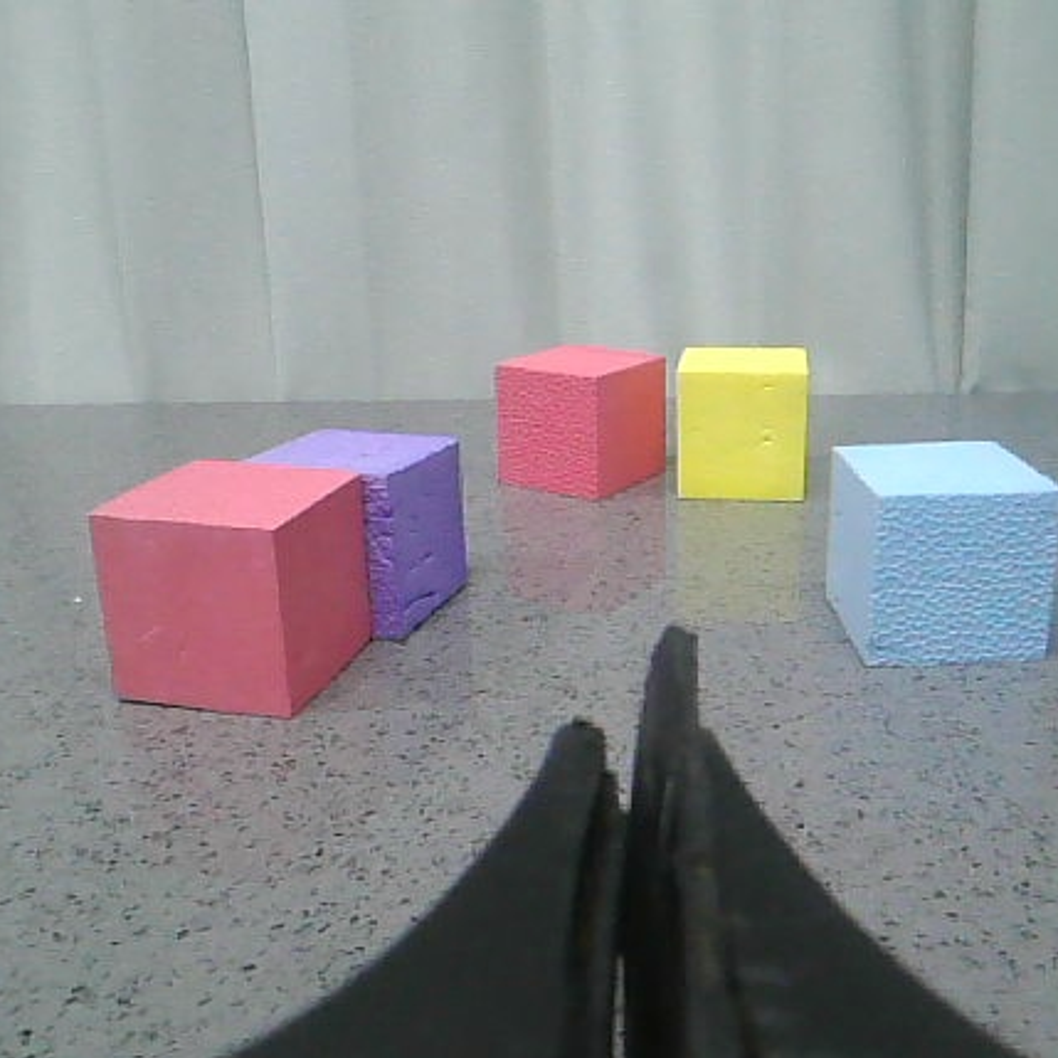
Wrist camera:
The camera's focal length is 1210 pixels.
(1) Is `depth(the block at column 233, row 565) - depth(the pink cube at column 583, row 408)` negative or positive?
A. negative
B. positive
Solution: A
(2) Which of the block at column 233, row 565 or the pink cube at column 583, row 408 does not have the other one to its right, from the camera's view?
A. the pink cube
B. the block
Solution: A
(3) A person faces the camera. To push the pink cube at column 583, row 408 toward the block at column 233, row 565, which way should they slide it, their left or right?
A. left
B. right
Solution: B
